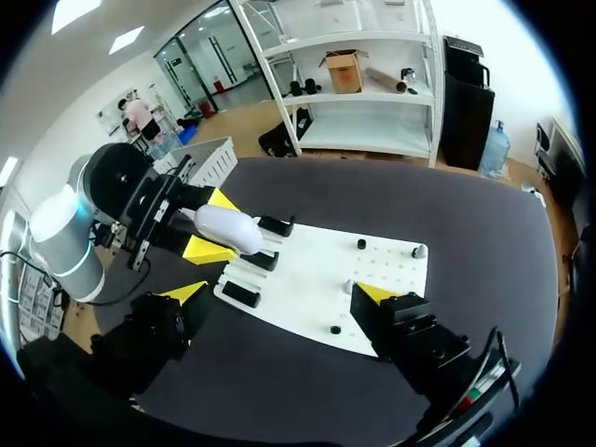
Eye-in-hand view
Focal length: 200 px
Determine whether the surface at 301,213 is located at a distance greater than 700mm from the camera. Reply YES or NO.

NO

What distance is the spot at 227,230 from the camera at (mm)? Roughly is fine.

127

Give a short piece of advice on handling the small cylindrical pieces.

Grip each one gently by its sides and lift it straight up so it doesn't tip or catch.

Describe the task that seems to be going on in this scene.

Robot grippers appear to be placing or removing small parts on a tabletop board.

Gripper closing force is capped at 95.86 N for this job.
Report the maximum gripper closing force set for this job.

95.86 N

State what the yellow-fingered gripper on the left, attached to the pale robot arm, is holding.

A smooth, rounded white object

